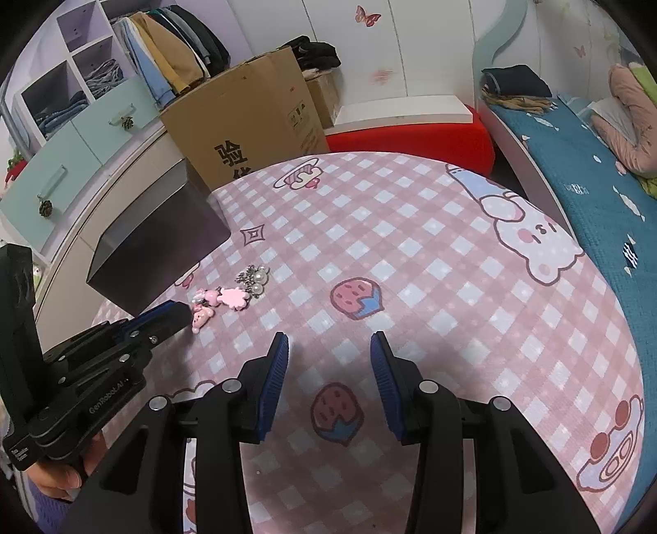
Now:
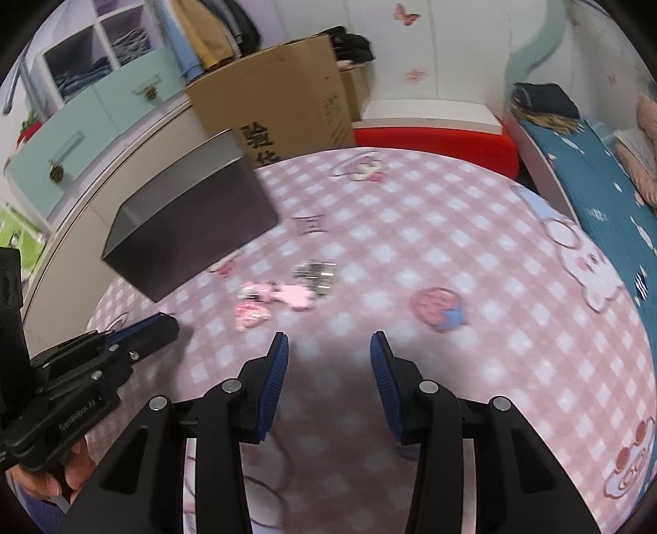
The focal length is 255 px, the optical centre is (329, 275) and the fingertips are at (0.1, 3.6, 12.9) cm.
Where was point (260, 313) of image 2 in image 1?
[207, 315]
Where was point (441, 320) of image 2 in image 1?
[357, 308]
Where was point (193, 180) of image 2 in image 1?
[152, 207]
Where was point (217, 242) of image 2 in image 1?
[179, 259]
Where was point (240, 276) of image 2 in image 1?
[197, 286]
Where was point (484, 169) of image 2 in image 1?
[419, 158]
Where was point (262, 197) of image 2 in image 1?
[212, 217]
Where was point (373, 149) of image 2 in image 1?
[316, 157]
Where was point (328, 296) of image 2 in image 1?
[260, 296]
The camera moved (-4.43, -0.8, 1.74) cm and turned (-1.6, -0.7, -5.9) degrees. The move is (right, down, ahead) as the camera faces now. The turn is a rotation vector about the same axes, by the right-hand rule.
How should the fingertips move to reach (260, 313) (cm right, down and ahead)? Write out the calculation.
Same point in image 1: (207, 315)
Lens distortion: too large to triangulate
Depth ≈ 15.7 cm
Right of the camera ≈ -4.4 cm
Down from the camera ≈ 2.4 cm
Offset = (right, down, depth) - fingertips = (-4.4, 2.4, 15.7) - (0.1, 3.6, 12.9) = (-4.5, -1.2, 2.8) cm
Would the fingertips close on that exact spot? no
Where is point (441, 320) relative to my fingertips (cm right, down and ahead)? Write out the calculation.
Same point in image 1: (357, 308)
Lens distortion: too large to triangulate
Depth ≈ 12.6 cm
Right of the camera ≈ 6.0 cm
Down from the camera ≈ 2.4 cm
Offset = (right, down, depth) - fingertips = (6.0, 2.4, 12.6) - (0.1, 3.6, 12.9) = (5.9, -1.2, -0.3) cm
Would the fingertips close on that exact spot? no
